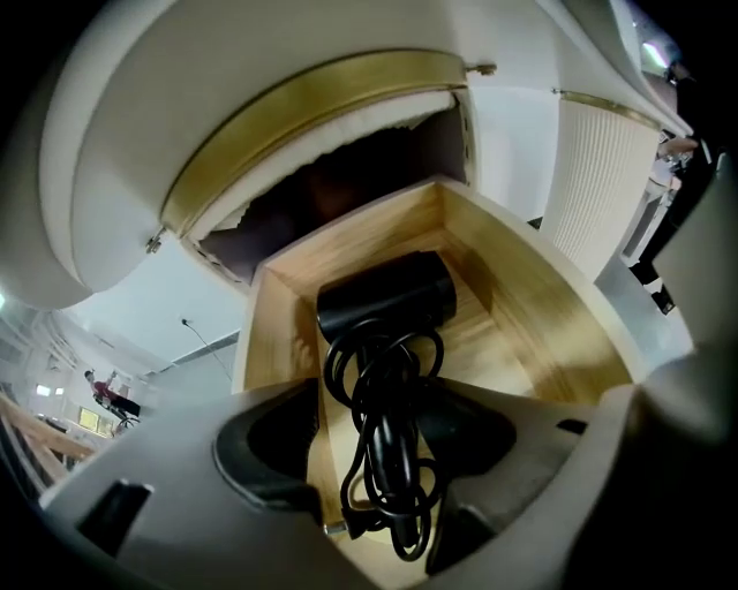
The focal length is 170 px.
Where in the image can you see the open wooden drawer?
[542,323]

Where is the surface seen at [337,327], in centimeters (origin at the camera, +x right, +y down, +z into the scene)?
(-2.6, 2.7, 14.4)

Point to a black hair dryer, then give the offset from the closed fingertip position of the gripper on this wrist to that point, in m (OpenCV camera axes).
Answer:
(386, 299), offset (0.007, -0.051, 0.029)

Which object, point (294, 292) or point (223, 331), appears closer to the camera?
point (294, 292)

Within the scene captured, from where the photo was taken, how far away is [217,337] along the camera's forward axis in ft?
3.399

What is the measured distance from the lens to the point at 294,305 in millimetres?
193

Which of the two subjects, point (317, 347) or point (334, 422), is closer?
point (334, 422)

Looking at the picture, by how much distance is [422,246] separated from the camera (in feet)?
0.621

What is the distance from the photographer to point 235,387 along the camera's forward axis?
9.7 centimetres

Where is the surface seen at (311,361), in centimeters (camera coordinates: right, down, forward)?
(-6.1, 7.2, 17.8)

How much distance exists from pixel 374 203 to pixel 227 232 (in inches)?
6.30

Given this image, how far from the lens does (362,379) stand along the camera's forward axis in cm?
10.0

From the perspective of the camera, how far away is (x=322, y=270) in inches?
7.56

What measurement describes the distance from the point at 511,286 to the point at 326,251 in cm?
17.0

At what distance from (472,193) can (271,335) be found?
0.213 metres

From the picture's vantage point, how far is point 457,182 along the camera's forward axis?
0.136m

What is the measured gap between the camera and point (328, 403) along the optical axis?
6.29 inches

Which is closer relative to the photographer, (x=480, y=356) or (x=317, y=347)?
(x=480, y=356)

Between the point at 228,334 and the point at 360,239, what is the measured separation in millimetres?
1342
